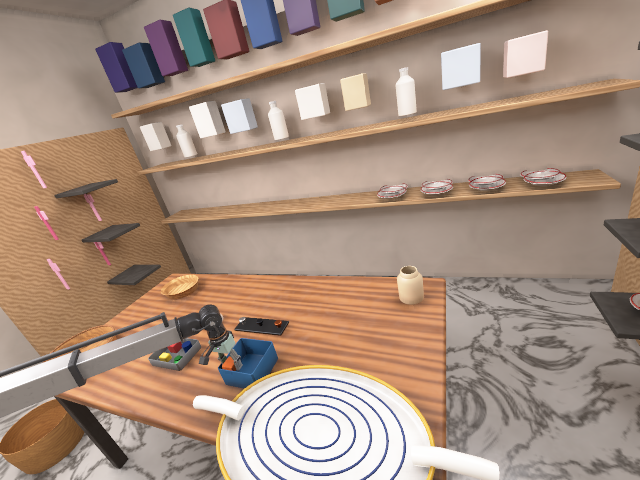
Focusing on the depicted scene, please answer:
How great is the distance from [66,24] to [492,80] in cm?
380.1

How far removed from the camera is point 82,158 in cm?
258.8

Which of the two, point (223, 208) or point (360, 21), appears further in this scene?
point (223, 208)

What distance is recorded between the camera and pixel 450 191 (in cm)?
215.8

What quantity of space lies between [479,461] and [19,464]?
249.1 cm

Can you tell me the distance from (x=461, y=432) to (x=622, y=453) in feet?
2.087

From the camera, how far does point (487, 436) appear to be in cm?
147.8

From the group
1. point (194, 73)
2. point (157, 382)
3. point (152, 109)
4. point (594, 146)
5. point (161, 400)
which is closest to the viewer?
point (161, 400)

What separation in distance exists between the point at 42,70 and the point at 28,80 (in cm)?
17.1

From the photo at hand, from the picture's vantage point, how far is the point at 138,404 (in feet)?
3.827

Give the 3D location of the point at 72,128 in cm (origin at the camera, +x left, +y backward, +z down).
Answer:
(238.2, -290.4, -107.3)

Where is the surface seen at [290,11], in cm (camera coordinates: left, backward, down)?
(19.2, -196.0, -148.4)

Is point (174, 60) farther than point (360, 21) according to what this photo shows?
Yes

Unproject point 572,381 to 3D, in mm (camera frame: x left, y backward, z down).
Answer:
(-1362, -1628, 763)

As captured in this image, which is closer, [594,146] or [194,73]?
[594,146]

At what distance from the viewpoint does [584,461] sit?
131.1cm

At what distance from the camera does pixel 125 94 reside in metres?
2.950

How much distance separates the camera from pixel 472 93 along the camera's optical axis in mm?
1997

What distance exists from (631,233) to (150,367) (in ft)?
6.944

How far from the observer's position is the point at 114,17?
3077 mm

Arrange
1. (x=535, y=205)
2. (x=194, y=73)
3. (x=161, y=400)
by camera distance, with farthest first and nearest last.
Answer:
(x=194, y=73), (x=535, y=205), (x=161, y=400)

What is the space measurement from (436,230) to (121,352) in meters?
2.285

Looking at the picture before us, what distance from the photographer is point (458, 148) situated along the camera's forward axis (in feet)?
7.139
